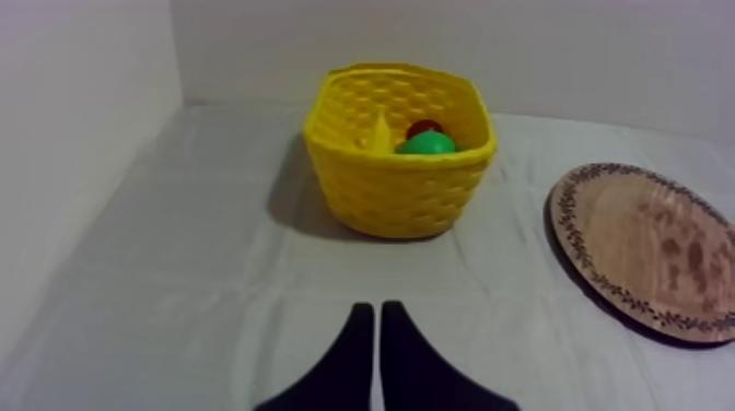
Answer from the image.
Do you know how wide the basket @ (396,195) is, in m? Approx. 0.176 meters
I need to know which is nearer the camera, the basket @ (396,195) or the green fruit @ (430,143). The basket
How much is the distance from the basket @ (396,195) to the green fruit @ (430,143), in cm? Approx. 12.1 centimeters
